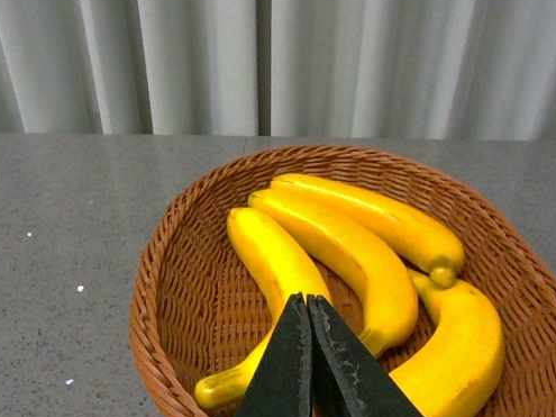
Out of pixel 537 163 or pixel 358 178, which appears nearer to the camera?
pixel 358 178

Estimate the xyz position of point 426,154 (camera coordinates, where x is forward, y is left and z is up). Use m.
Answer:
(0.613, -0.199, 0.073)

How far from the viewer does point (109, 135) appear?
65.4 cm

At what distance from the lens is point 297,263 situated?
0.322 metres

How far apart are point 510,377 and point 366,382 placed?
242mm

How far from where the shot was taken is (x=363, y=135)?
0.672 metres

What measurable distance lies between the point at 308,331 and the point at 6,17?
2.216 ft

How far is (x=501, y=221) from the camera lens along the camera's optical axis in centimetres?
34.0

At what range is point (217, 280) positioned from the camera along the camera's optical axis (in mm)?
359

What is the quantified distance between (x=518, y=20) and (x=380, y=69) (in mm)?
186

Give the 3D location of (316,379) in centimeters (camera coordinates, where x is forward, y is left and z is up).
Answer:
(8.5, -0.7, -3.2)

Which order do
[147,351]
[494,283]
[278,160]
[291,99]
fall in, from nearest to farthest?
1. [147,351]
2. [494,283]
3. [278,160]
4. [291,99]

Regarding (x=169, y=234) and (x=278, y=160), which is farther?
(x=278, y=160)

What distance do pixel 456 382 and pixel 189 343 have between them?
0.158 metres

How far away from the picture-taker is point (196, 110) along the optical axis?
67.8 cm

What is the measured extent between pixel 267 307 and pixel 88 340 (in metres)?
0.132

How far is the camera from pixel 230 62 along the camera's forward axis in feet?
2.031

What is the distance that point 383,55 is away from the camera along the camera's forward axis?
1.998 ft

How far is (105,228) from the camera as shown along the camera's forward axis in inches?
17.20

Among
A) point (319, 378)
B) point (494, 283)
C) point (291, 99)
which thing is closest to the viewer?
point (319, 378)

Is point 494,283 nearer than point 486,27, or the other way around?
point 494,283

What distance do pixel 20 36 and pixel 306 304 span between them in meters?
0.669

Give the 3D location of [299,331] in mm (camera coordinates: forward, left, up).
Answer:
(84, -4, -23)
